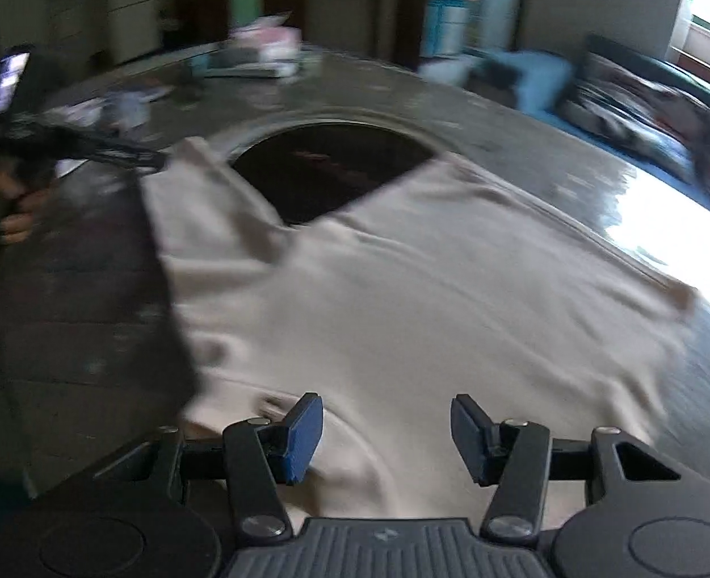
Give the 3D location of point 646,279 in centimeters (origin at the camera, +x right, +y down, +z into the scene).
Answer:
(25.3, -1.0, 30.6)

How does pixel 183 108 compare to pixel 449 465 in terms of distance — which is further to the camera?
pixel 183 108

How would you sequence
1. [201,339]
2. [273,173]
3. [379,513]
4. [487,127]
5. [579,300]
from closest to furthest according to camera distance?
[379,513] → [201,339] → [579,300] → [273,173] → [487,127]

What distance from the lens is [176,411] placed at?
21.9 centimetres

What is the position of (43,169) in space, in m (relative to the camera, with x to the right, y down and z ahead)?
(-0.256, -0.098, 0.266)

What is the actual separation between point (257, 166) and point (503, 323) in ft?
0.943

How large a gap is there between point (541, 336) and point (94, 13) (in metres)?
4.619

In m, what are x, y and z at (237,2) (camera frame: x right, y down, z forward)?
(-1.079, -2.519, 3.011)

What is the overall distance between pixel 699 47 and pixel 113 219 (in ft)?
9.128

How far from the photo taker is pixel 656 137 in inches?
49.98

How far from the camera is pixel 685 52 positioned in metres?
1.564

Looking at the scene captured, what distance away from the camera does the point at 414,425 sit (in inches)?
8.28

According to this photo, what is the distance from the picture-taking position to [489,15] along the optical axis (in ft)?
11.158

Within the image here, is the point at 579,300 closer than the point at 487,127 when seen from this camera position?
Yes

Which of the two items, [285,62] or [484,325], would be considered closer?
[484,325]

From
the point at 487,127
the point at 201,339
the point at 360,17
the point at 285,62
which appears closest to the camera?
the point at 201,339

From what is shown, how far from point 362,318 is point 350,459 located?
0.313ft

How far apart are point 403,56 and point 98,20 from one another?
3106mm

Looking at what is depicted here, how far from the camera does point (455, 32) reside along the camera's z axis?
3.020m

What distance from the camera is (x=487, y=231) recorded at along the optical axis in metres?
0.335

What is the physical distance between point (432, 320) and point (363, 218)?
0.379 feet

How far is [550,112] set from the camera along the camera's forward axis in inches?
57.98

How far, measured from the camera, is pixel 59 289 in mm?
282
